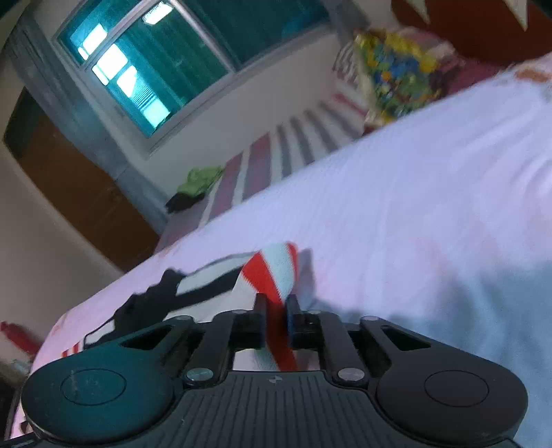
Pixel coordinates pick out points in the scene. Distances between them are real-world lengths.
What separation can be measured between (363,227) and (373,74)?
0.96 meters

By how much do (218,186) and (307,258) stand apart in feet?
4.12

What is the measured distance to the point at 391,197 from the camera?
19.3cm

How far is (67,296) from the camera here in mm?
1733

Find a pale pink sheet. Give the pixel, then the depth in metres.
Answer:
(414, 193), 0.179 metres

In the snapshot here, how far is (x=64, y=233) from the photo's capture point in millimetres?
1915

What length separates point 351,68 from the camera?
3.124ft

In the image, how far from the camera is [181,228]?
1.27 meters

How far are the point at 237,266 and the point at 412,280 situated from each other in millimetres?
154

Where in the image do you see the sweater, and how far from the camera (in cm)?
[273, 272], 16.3 cm

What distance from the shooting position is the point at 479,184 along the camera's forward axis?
14.4 centimetres

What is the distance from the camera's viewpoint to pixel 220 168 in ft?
4.99

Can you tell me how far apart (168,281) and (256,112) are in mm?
1488

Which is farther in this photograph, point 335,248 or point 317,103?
point 317,103

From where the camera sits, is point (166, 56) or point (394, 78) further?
point (166, 56)

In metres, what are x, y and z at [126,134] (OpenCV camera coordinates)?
(-1.106, -0.764, 1.554)

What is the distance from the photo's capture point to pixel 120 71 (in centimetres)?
130.8

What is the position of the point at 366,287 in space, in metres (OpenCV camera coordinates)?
(0.057, 0.031, 0.154)
